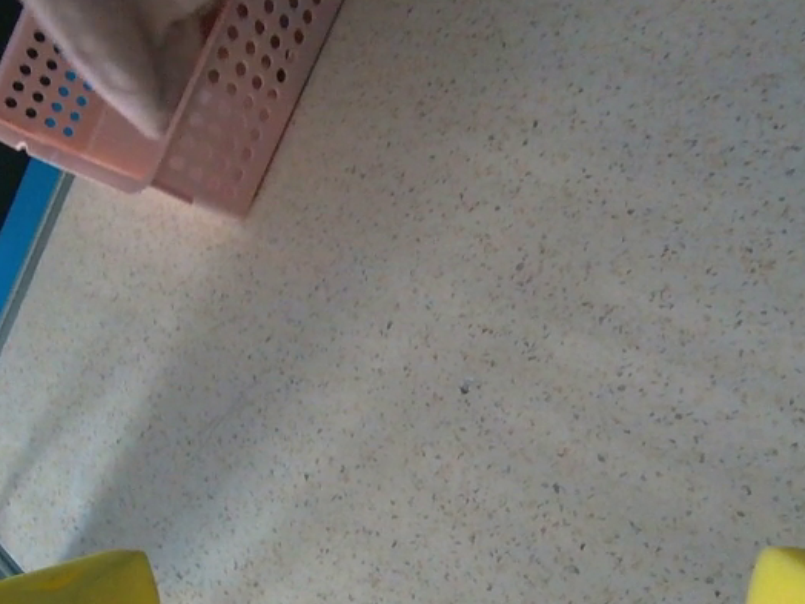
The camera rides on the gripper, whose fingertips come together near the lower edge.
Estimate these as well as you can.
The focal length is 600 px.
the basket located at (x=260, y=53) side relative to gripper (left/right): Left.
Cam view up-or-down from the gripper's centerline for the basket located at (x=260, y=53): Up.
